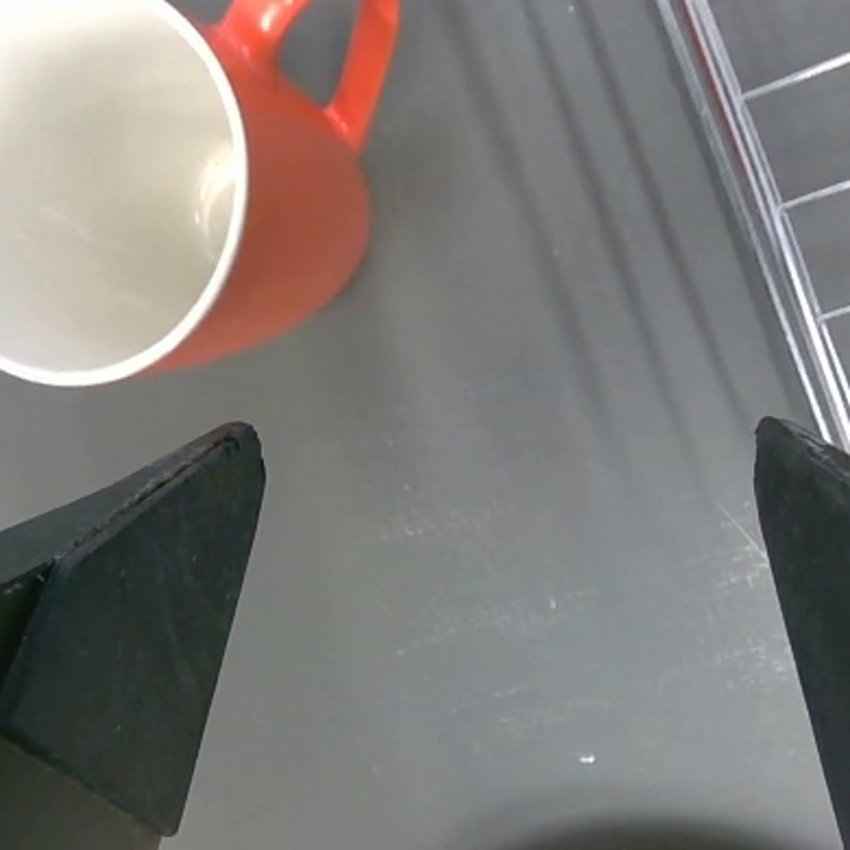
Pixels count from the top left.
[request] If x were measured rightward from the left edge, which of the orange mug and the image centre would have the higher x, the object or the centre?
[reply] the centre
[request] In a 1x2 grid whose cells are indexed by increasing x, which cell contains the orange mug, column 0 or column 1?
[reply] column 0
